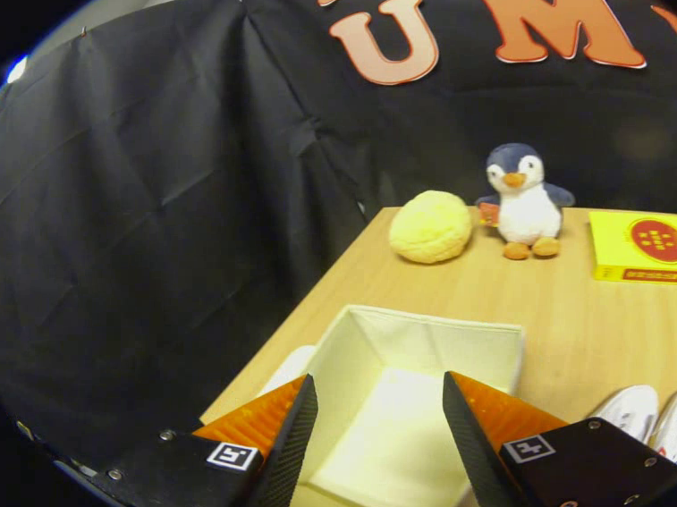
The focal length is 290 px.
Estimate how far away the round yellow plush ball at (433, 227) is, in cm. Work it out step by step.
True size: about 14.4 cm
Edge pixels: (396, 215), (467, 239)
Size in the image = sqrt((467 - 396)^2 + (239 - 215)^2) = 75 px
Depth = focal length * true size / size in the image = 290 * 14.4 / 75 = 55.7 cm
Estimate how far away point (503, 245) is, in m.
0.548
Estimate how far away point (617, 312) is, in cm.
32.2
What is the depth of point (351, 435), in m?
0.314
